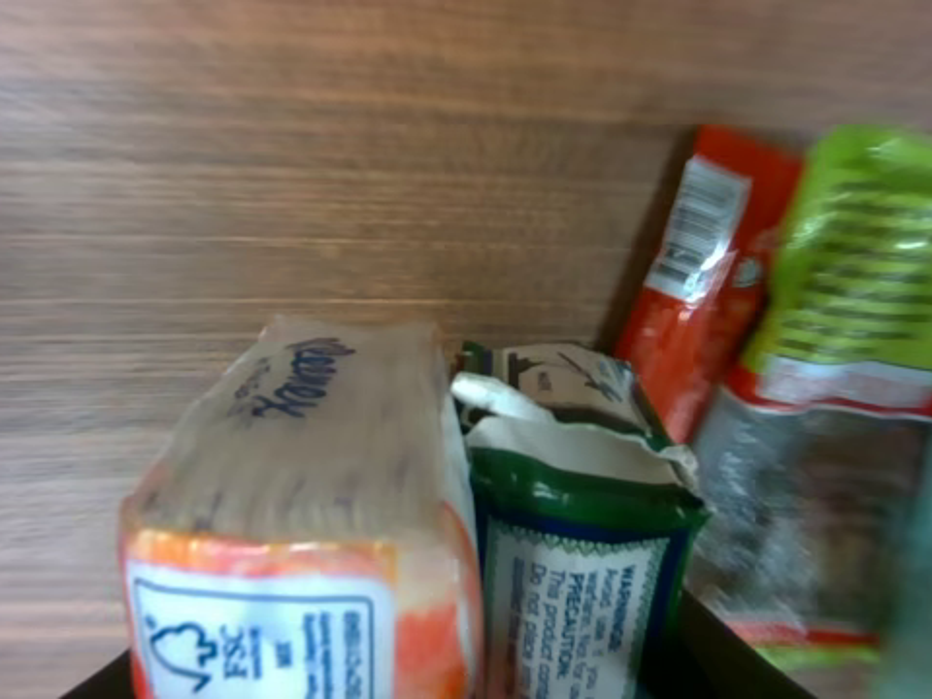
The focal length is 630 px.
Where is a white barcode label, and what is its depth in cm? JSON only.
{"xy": [709, 202], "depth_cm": 15.1}
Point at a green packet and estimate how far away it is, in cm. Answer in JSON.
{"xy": [589, 505], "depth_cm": 6.0}
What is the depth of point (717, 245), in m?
0.152
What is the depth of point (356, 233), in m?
0.152
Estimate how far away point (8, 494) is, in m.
0.161
